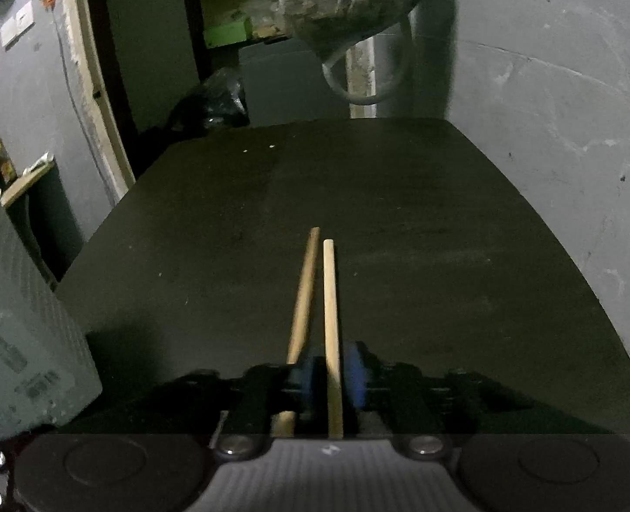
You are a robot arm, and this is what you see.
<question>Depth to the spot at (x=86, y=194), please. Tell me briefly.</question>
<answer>I'd estimate 89.6 centimetres.</answer>
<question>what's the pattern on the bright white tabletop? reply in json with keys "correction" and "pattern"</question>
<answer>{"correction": "the tabletop is dark, not bright white", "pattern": "no clear pattern, it looks mostly plain"}</answer>
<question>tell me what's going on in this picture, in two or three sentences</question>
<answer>two thin light-coloured wooden sticks lie close together on a dark tabletop, right in front of a dark gripper. the room has rough grey walls, and there's a grey box-like object with printed markings at the left edge. part of a clear object with a curved handle shows at the top, with some clutter behind the table.</answer>
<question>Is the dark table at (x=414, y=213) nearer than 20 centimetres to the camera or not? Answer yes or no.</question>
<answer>No.</answer>
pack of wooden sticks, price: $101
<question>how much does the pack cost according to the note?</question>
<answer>the pack costs $101.</answer>
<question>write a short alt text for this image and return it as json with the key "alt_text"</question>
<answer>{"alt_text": "gripper view of two slim wooden sticks on a dark table in a grey-walled room"}</answer>
